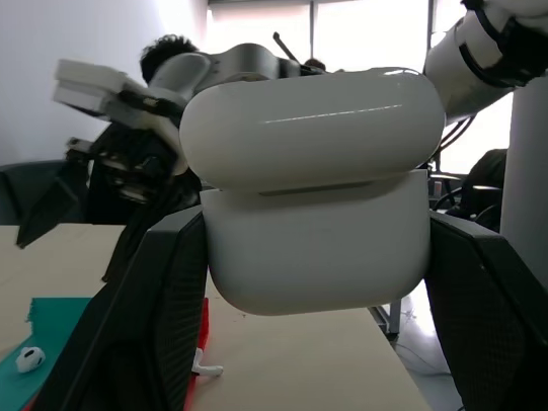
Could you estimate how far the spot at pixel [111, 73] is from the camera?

20.4 cm

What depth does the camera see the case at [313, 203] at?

8.5 cm

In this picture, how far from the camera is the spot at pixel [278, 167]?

7.7 cm

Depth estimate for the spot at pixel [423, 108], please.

7.5 cm

